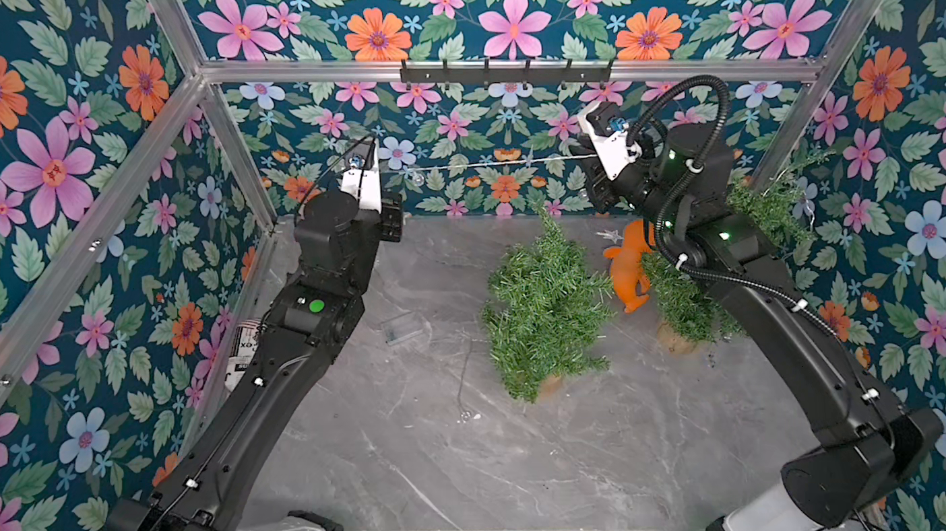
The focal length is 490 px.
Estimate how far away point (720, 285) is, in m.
0.51
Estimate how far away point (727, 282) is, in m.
0.48
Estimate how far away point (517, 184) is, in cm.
119.0
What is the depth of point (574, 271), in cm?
68.0
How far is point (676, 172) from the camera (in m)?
0.53
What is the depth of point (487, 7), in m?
0.87
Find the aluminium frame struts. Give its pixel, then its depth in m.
(211, 77), 0.946 m
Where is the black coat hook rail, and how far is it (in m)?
(406, 77), 0.936 m
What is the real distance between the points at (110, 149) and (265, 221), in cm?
49.3
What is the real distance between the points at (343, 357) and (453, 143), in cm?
51.8
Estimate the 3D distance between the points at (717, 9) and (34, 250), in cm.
110.6
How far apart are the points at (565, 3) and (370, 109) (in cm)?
43.5
